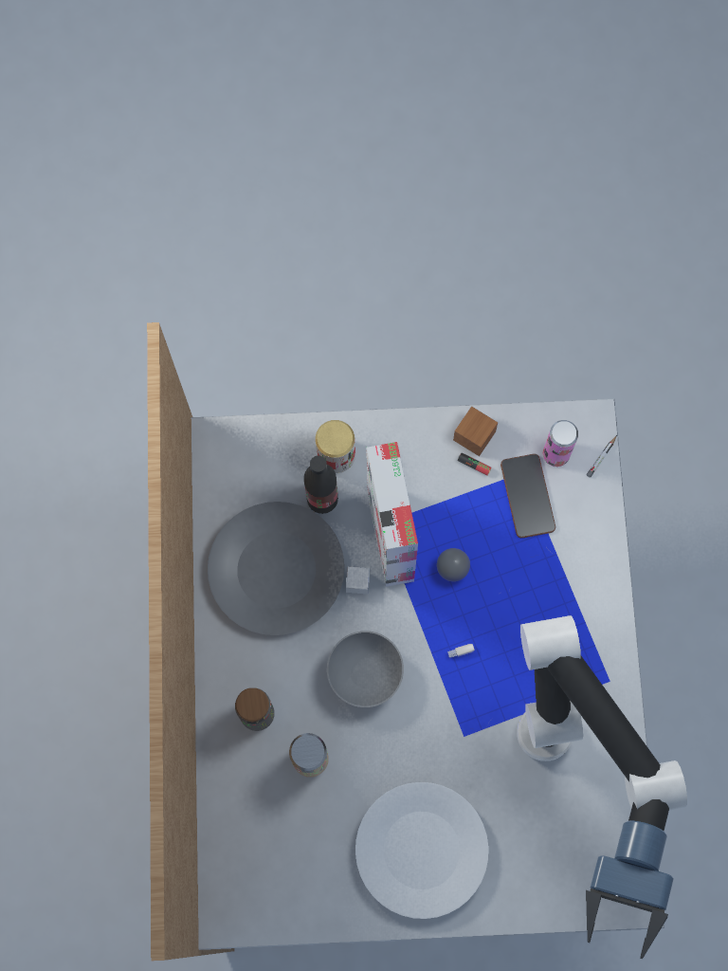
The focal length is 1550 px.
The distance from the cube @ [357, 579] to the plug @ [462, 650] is 0.23 m.
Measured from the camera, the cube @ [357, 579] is 2.89 m away.
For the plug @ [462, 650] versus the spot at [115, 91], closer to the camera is the plug @ [462, 650].
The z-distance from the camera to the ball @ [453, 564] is 2.87 m.
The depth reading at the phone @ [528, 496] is 2.96 m.
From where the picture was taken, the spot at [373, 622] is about 2.91 m away.
